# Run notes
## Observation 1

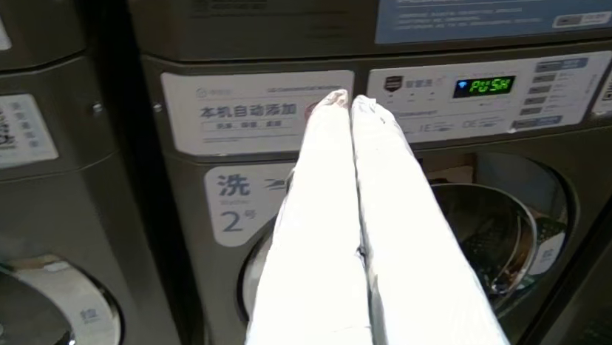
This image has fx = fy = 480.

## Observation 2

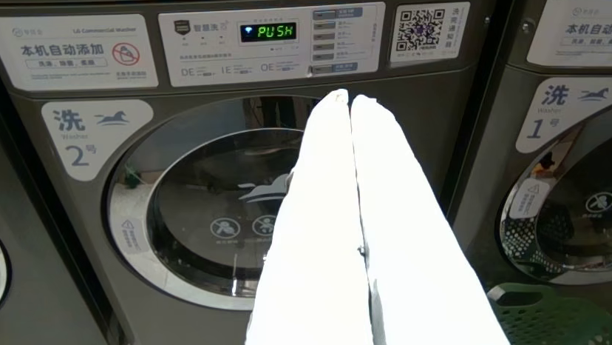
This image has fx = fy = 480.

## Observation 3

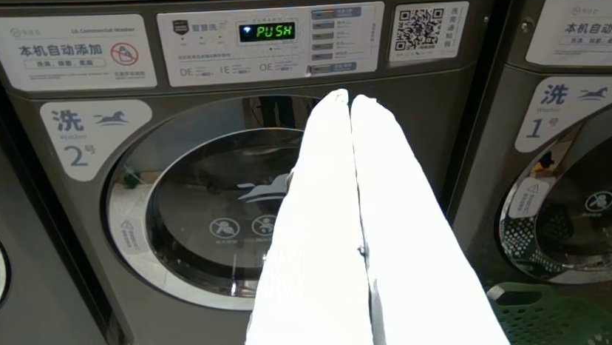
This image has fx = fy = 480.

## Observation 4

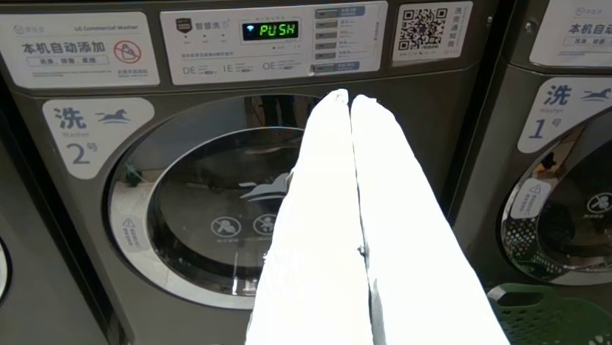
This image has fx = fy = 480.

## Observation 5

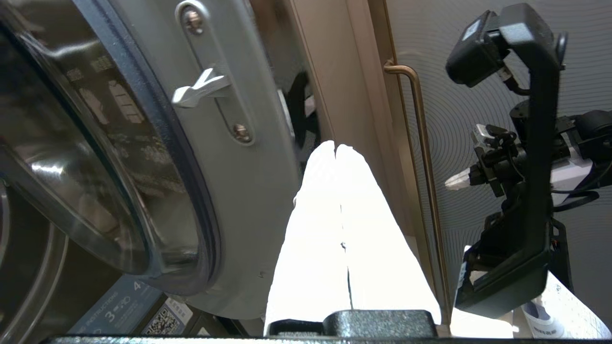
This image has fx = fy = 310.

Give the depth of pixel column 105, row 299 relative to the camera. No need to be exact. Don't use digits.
Fifty-four centimetres

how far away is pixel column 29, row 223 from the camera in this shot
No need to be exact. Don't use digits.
Forty-six centimetres

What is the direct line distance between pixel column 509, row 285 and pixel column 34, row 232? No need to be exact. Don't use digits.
Sixty-eight centimetres

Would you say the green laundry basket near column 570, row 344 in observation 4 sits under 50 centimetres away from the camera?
No

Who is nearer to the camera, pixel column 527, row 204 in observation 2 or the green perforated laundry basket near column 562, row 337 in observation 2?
Pixel column 527, row 204 in observation 2

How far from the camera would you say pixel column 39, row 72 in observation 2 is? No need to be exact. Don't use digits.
Fifty-nine centimetres

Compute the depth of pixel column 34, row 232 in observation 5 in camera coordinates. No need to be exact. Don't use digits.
Forty-seven centimetres

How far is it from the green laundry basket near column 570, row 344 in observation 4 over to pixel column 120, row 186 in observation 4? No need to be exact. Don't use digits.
One hundred two centimetres

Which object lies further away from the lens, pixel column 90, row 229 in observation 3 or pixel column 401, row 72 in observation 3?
Pixel column 90, row 229 in observation 3

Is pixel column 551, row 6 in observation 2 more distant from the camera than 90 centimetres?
No

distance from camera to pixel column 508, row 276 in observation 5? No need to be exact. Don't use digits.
Forty centimetres

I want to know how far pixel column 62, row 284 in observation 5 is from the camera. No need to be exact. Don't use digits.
Forty-nine centimetres

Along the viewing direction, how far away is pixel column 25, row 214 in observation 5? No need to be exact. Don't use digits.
Forty-six centimetres

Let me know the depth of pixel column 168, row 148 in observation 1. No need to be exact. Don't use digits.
Fifty-three centimetres

